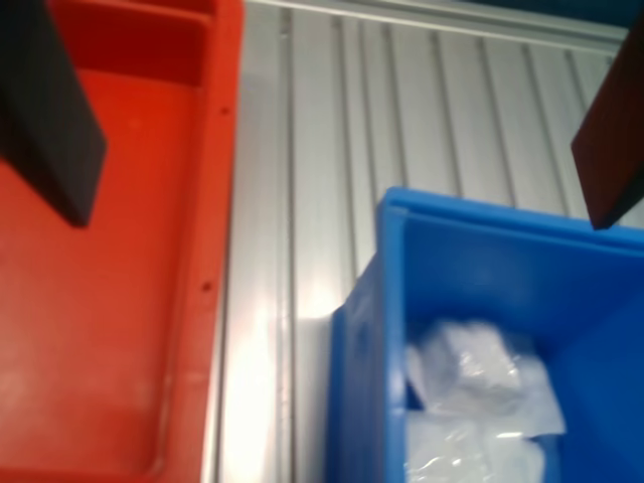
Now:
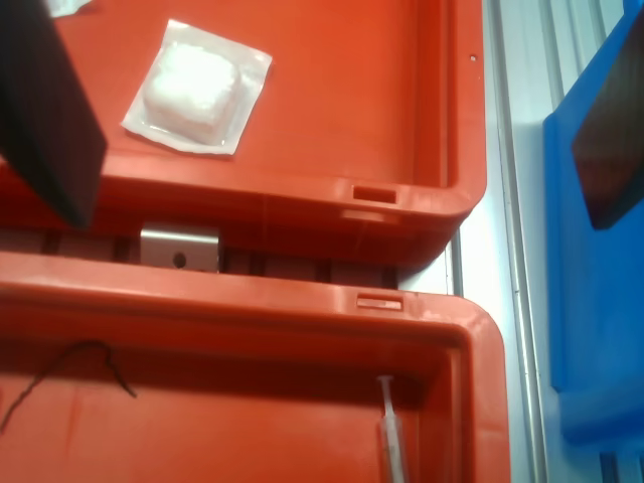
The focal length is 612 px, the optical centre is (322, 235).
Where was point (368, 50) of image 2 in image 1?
[130, 228]
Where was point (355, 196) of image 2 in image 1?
out of view
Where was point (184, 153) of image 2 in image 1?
out of view
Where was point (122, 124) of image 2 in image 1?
out of view
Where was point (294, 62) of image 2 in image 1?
[29, 247]
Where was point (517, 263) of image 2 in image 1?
out of view
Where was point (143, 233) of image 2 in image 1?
out of view
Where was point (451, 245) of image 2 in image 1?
out of view
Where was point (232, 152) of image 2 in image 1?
out of view
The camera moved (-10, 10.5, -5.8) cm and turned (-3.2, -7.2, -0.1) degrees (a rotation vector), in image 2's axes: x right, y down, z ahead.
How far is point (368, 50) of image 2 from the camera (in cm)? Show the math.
In image 1: (130, 228)
Lens distortion: small
Without the rotation = (130, 228) rotated by (3.2, 7.2, 0.1) degrees = (211, 194)
Parallax in x = 211 - 368 = -157 px
Pixels from centre = 211 - 322 = -111 px
Depth = (focal length × move right - pixels from centre × move ahead) / parallax = (612 × (-10) - (-111) × (-5.8)) / (-157) = (-6120 - 643.8) / (-157) = -6763.8 / (-157) = 43.1 cm
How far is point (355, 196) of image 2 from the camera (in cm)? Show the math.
In image 1: out of view, so can't triangulate
Depth ≈ 30.2 cm
